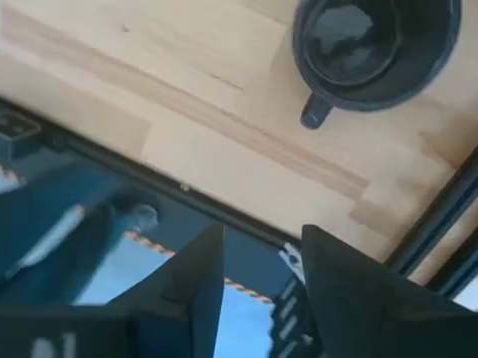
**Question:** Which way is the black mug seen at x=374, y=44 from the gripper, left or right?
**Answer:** My answer: right.

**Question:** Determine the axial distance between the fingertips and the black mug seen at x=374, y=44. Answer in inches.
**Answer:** 8.5 inches from the fingertips.

